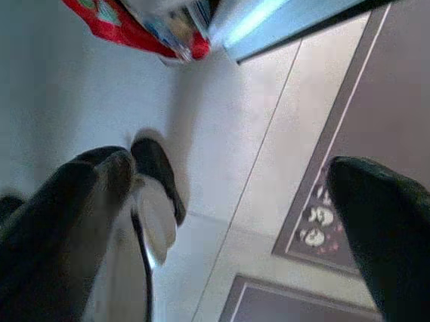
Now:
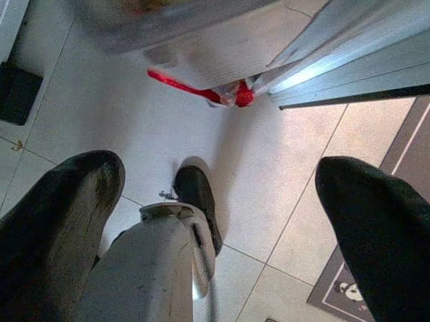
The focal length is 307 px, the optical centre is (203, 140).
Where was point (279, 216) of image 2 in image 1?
[239, 177]
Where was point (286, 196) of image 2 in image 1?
[243, 157]
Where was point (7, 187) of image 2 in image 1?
out of view
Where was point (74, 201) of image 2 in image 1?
on the gripper
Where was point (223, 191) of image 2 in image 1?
[180, 160]
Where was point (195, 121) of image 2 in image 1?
[144, 90]
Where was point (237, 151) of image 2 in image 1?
[191, 117]
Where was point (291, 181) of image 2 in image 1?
[247, 141]
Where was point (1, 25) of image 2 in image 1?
out of view
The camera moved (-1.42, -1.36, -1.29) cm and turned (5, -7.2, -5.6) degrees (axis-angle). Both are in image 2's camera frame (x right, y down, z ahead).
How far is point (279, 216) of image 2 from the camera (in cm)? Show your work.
In image 1: (239, 177)
Lens distortion: small
With the camera's turn undone = (239, 177) rotated by (-5, 7.2, 5.6) degrees = (274, 211)
Shift in x = 274 - 279 = -5 px, too small to triangulate
Estimated depth ~ 62.6 cm
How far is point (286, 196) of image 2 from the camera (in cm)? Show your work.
In image 1: (243, 157)
Lens distortion: small
With the camera's turn undone = (243, 157) rotated by (-5, 7.2, 5.6) degrees = (280, 191)
Shift in x = 280 - 286 = -6 px, too small to triangulate
Estimated depth ~ 62.1 cm
